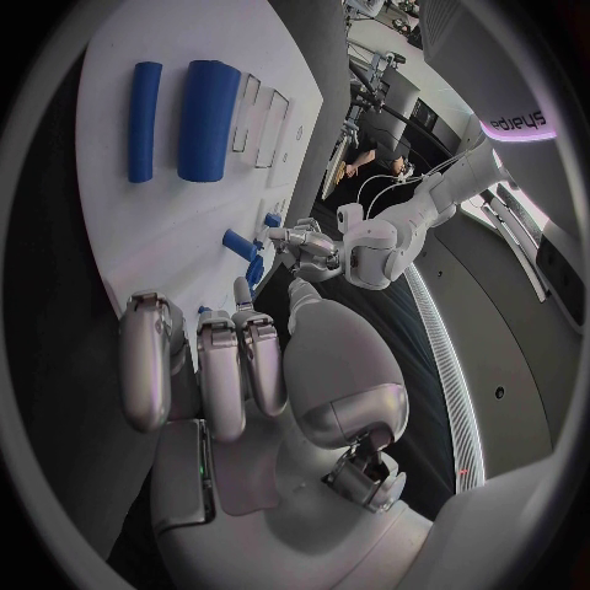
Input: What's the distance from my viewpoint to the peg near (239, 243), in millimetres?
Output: 163 millimetres
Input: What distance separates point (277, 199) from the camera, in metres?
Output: 0.285 metres
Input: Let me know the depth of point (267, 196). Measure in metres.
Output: 0.243 metres
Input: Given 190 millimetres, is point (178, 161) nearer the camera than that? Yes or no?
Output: yes
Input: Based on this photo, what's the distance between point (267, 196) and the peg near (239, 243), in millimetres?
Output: 116 millimetres
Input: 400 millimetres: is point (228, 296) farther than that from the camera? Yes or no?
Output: no
